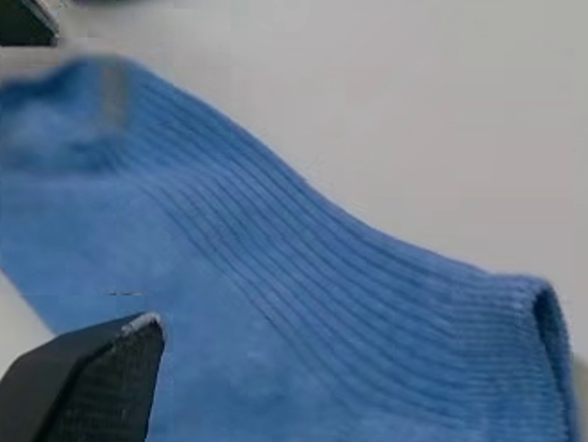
Next: point (181, 283) or point (235, 387), which is closer to the camera?
A) point (235, 387) B) point (181, 283)
Answer: A
I want the one farther from the camera, point (317, 376) or point (245, 276).
A) point (317, 376) B) point (245, 276)
Answer: B
As seen in the photo, which lies farther from the camera: point (556, 342) or point (40, 410)?
A) point (40, 410) B) point (556, 342)
Answer: B
I want to know how far point (285, 179) is from the camera.
A) 108 mm B) 203 mm C) 718 mm D) 382 mm
Answer: B
need distance point (317, 376) to point (285, 179)
A) 65 mm B) 37 mm
Answer: A
From point (245, 276), how far is point (40, 410)?
A) 75 mm B) 116 mm
Answer: B
